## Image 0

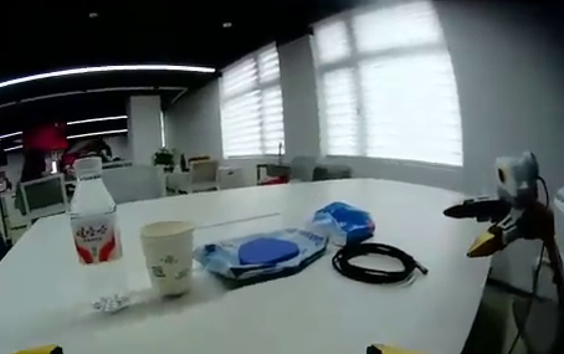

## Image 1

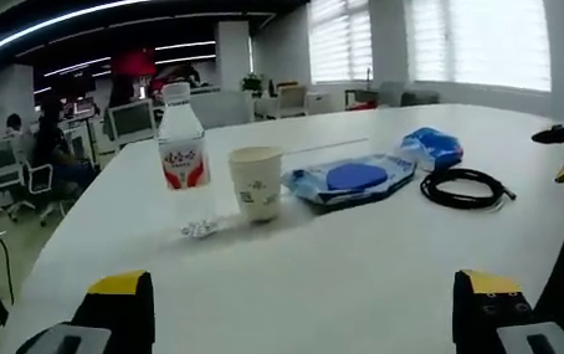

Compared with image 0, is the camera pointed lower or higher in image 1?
lower
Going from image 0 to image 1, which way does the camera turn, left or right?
left
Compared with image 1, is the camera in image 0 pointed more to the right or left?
right
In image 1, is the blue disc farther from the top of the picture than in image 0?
no
